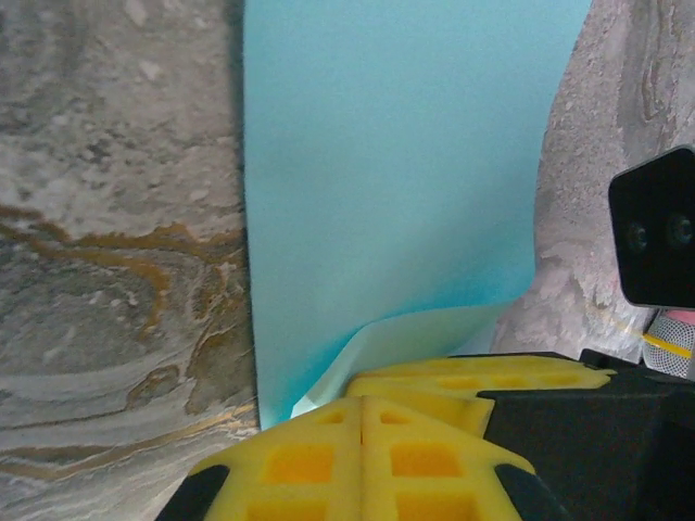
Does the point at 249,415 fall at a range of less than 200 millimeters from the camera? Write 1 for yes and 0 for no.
1
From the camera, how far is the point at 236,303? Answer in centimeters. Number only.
8.2
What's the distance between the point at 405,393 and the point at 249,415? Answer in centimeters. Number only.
3.6
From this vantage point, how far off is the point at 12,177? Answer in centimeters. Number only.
5.3
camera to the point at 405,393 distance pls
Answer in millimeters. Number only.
98
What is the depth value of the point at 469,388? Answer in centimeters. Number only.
10.6
